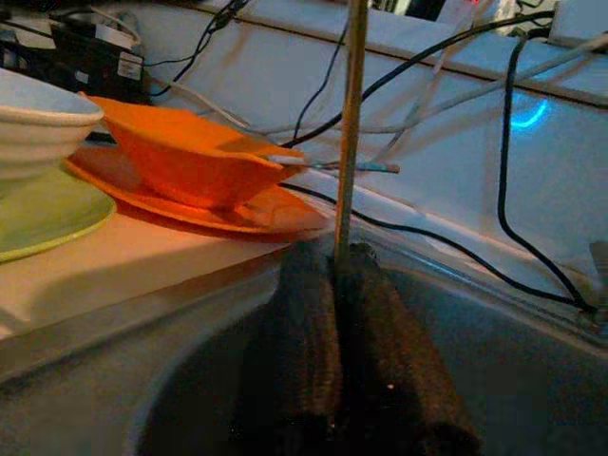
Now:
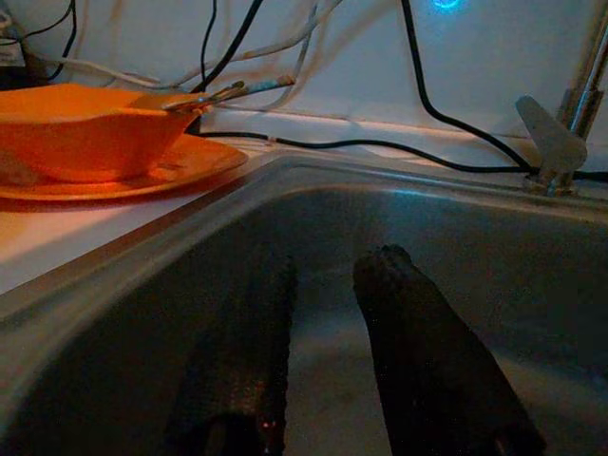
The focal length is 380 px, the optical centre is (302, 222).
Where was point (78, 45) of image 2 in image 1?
[187, 74]
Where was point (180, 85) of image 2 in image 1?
[270, 135]
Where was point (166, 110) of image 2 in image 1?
[282, 165]
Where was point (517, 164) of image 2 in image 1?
[572, 298]
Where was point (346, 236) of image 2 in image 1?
hidden
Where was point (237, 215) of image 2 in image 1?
hidden
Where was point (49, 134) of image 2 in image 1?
[179, 159]
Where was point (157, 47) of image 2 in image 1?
[259, 96]
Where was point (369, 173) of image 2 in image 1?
[429, 265]
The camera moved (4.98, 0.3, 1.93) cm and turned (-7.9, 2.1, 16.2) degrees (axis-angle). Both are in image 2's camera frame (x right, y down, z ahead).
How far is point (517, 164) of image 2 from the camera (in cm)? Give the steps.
Match in image 1: (572, 298)
Lens distortion: small
Corrected for the turn = (572, 298) rotated by (7.9, -2.1, -16.2) degrees = (553, 170)
Parallax in x = 553 − 517 = 36 px
Pixels from centre = 553 − 302 = 251 px
Depth = (focal length × move right − pixels from centre × move ahead) ÷ parallax = (380 × 4.98 − 251 × 1.93) ÷ 36 = (1892.4 − 484.43) ÷ 36 = 1407.97 ÷ 36 = 39.1 cm
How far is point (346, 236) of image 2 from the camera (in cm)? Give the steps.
Match in image 1: hidden, so can't triangulate
Depth by eye ≈ 35.7 cm
